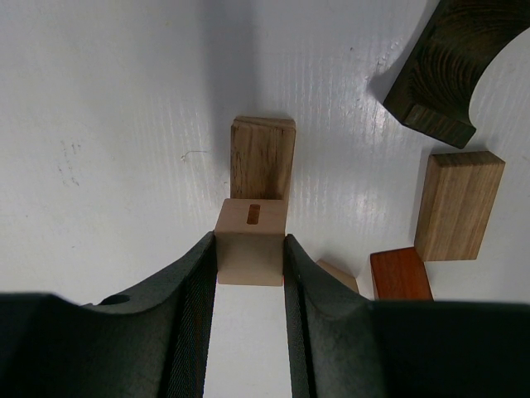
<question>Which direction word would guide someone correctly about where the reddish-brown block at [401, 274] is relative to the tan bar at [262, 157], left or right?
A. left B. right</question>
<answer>B</answer>
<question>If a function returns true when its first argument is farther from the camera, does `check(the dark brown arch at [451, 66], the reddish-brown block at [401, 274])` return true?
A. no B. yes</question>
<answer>A</answer>
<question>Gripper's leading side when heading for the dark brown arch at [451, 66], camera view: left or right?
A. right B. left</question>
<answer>A</answer>
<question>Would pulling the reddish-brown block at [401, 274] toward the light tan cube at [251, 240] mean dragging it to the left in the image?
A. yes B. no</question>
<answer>A</answer>
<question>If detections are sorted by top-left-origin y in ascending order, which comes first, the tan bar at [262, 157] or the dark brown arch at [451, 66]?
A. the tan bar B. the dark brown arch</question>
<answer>B</answer>
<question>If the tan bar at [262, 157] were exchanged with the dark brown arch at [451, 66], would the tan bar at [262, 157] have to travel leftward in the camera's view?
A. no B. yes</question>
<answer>A</answer>
